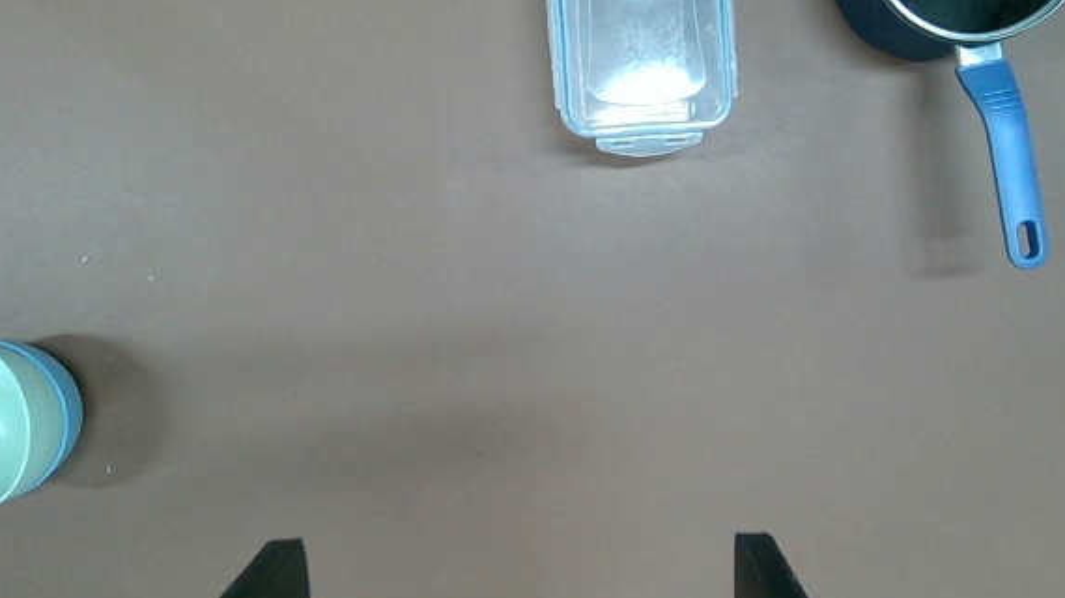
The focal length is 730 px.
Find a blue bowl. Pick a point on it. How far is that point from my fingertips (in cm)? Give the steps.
Where the fingertips would meet: pixel (523, 548), depth ≈ 16.4 cm
Blue bowl: pixel (66, 413), depth ≈ 58.7 cm
Ahead = object depth − fingertip depth = 58.7 − 16.4 = 42.3 cm
Right of the fingertips ≈ -40.2 cm
Down from the fingertips ≈ 4.6 cm
Distance = √(ahead² + right² + down²) = √(42.3² + (-40.2)² + 4.6²) = 58.5 cm
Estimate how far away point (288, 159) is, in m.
0.617
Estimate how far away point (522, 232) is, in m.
0.623
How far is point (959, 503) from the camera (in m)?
0.645
